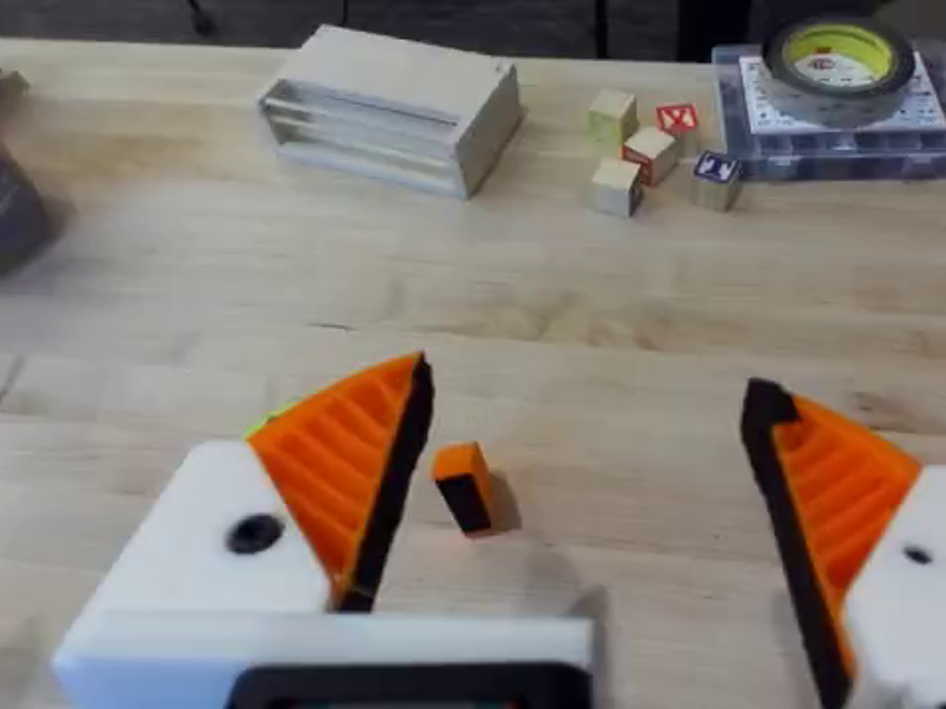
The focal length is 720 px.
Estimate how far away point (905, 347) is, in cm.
47.4
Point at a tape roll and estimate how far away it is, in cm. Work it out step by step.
Position in the image: (838, 60)
Edges: (769, 71), (913, 71)
Span in the image = 913 - 769 = 144 px
Actual span ≈ 10.5 cm
Distance from the camera = focal length × actual span / span in the image = 720 × 10.5 / 144 = 52.5 cm
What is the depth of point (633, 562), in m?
0.41
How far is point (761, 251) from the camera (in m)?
0.53
